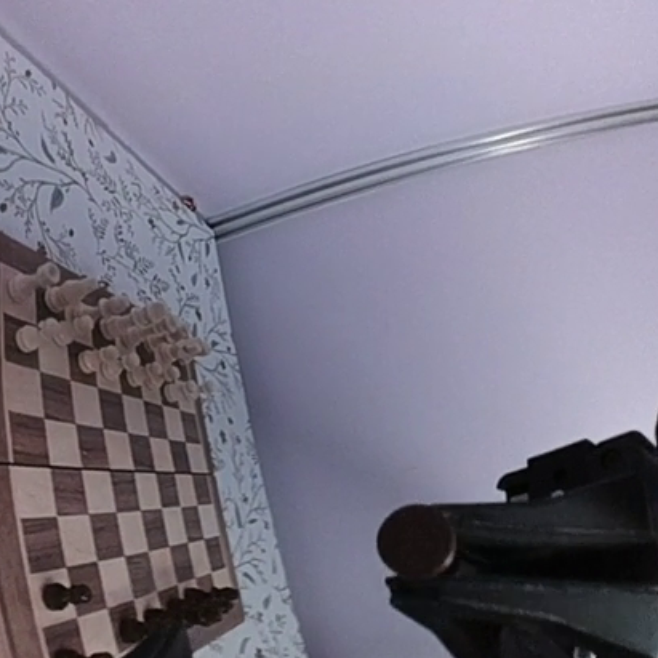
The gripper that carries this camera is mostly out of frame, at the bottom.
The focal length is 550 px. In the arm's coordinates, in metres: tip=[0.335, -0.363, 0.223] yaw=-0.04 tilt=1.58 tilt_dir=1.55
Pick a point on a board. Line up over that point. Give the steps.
Board: pixel (82, 473)
Spot straight below the gripper: left of the image
Offset right in the image ~ 0.044 m
Offset up in the image ~ 0.195 m
Image right, in the arm's axes = (cos(yaw), sin(yaw)) = (cos(-0.04), sin(-0.04)) = (0.999, -0.040)
Image up, in the arm's axes = (-sin(yaw), cos(yaw)) = (0.040, 0.999)
Move = offset right * image right + offset up * image up = 0.044 * (0.999, -0.040) + 0.195 * (0.040, 0.999) = (0.052, 0.193) m
Target = tip + move = (0.335, -0.363) + (0.052, 0.193) = (0.387, -0.170) m
Length of the move = sqrt(0.052**2 + 0.193**2) = 0.200 m
Lined up already (within 0.02 m)? 0.200 >= 0.02, so no
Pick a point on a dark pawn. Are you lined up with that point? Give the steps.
Dark pawn: pixel (56, 596)
Spot straight below the gripper: left of the image
Offset right in the image ~ 0.070 m
Offset up in the image ~ 0.110 m
Image right, in the arm's axes = (cos(yaw), sin(yaw)) = (cos(-0.04), sin(-0.04)) = (0.999, -0.040)
Image up, in the arm's axes = (-sin(yaw), cos(yaw)) = (0.040, 0.999)
Move = offset right * image right + offset up * image up = 0.070 * (0.999, -0.040) + 0.110 * (0.040, 0.999) = (0.074, 0.107) m
Target = tip + move = (0.335, -0.363) + (0.074, 0.107) = (0.409, -0.256) m
Length of the move = sqrt(0.074**2 + 0.107**2) = 0.130 m
Lined up (within 0.02 m)? 0.130 >= 0.02, so no
